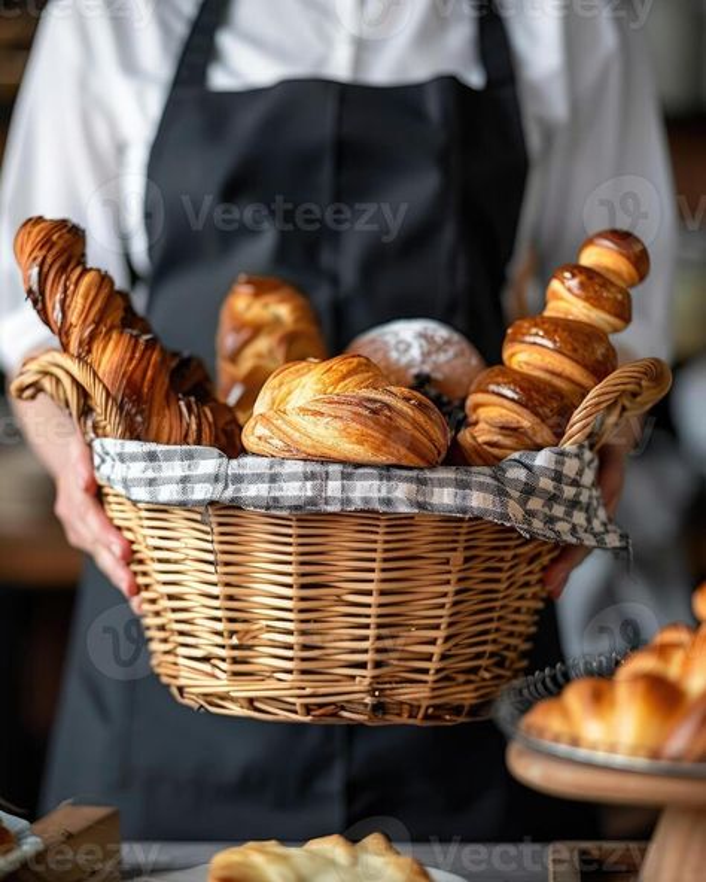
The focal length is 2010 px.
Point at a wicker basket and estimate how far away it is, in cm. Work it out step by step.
Pixel: (334, 589)
Edge pixels: (137, 575), (544, 598)
Apparent span = √((544 − 137)² + (598 − 575)²) = 408 px
Real span ≈ 27.3 cm
Depth = focal length × real span / apparent span = 2010 × 27.3 / 408 = 134.5 cm
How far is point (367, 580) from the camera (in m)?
1.319
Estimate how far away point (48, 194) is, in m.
1.891
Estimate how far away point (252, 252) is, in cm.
178.6
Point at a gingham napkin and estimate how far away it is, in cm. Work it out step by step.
Pixel: (352, 487)
Edge pixels: (97, 470), (602, 505)
Apparent span = √((602 − 97)² + (505 − 470)²) = 506 px
Real span ≈ 32.6 cm
Depth = focal length × real span / apparent span = 2010 × 32.6 / 506 = 129.5 cm
